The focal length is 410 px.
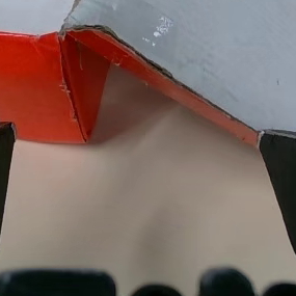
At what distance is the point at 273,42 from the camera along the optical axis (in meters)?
0.202

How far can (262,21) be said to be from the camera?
0.203 meters

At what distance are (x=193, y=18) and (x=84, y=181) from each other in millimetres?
89

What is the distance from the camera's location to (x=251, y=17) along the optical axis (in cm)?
19.8

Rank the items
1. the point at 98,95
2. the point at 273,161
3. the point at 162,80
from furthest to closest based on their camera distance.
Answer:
the point at 98,95, the point at 162,80, the point at 273,161

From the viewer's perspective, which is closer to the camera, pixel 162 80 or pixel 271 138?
pixel 271 138

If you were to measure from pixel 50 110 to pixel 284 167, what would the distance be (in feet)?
0.349

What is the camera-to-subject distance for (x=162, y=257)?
0.573ft

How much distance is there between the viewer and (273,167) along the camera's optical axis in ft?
0.328

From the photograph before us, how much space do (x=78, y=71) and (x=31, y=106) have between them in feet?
0.099

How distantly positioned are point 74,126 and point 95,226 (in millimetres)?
46

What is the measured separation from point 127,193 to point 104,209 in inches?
0.50

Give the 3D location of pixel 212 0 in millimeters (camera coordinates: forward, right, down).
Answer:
(180, 28, -65)

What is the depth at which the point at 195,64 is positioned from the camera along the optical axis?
0.153 meters

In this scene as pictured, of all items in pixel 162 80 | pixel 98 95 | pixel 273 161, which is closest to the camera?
pixel 273 161

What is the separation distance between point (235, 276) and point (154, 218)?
0.408 feet

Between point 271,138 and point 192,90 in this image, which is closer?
point 271,138

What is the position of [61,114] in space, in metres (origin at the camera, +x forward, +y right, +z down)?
(0.172, -0.037, -0.014)

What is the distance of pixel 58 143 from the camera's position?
0.204 meters

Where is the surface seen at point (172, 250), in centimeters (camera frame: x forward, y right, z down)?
(17.6, 1.0, 4.3)

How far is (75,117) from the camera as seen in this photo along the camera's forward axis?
0.174m

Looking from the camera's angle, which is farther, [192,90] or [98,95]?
[98,95]

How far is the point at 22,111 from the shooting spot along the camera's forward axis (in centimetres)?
17.5
